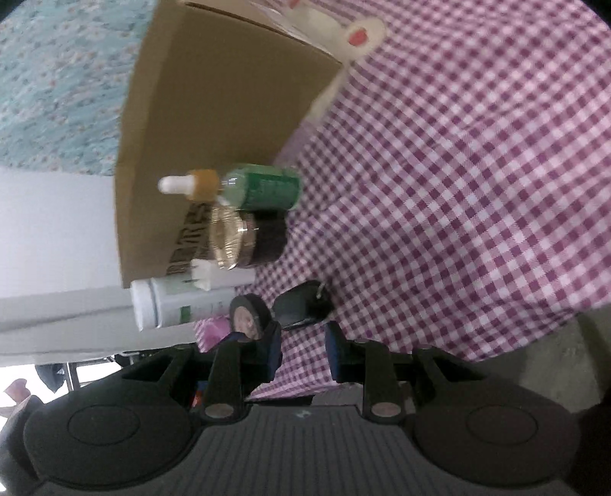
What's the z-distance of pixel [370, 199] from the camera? around 15.6cm
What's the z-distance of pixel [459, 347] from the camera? around 11.9cm
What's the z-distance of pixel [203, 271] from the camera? around 24.7cm
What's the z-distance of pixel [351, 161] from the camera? around 16.4cm
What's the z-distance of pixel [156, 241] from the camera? around 25.0cm
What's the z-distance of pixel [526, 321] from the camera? around 9.5cm
